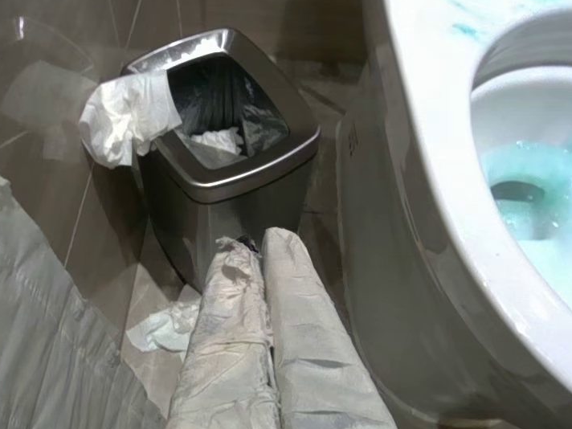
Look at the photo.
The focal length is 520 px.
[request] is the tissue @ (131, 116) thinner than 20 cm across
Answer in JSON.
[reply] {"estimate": true}
